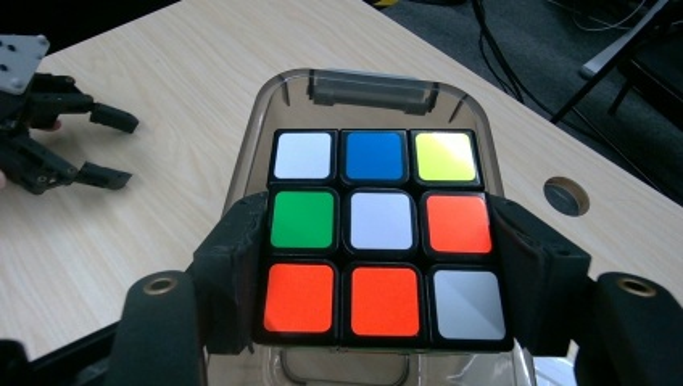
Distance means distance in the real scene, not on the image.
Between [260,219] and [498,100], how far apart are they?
0.436 metres

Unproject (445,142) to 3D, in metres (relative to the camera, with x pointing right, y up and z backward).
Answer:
(0.030, 0.015, -0.101)

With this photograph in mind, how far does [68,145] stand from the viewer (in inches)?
14.22

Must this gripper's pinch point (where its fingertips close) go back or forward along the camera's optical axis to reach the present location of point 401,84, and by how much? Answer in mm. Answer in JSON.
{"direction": "forward", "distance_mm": 150}

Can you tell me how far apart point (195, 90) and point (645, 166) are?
4.815ft

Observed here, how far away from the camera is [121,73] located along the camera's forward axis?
1.368 ft

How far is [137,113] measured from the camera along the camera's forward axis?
0.389 m

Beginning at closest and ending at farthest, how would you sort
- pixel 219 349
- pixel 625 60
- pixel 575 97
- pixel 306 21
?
1. pixel 219 349
2. pixel 306 21
3. pixel 625 60
4. pixel 575 97

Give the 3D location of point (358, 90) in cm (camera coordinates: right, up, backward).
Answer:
(1.3, 7.8, -26.7)

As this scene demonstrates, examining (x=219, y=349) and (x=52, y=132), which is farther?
(x=52, y=132)

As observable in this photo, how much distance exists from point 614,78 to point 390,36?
4.698ft

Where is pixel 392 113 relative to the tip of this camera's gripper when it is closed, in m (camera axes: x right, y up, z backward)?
(0.032, 0.070, -0.170)

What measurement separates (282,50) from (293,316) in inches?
17.32

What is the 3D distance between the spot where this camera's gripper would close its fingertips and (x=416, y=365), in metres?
0.218

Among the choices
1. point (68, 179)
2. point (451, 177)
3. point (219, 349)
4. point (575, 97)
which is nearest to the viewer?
point (219, 349)

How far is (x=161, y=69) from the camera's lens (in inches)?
16.66

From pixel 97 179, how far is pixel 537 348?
1.165ft

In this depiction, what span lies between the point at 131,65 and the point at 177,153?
15.5 cm

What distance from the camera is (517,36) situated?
1.553 metres

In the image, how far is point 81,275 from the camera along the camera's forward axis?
29.8 centimetres

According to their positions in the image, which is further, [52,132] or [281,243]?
[52,132]

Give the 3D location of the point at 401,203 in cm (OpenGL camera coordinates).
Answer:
(1.6, -0.3, -9.1)

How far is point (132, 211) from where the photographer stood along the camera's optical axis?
331 millimetres

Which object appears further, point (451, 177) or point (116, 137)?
point (116, 137)

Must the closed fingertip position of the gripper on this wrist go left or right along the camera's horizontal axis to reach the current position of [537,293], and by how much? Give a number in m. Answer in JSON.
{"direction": "right", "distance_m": 0.030}

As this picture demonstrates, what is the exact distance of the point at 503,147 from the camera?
40.3 cm

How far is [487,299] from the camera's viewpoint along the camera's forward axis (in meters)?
0.079
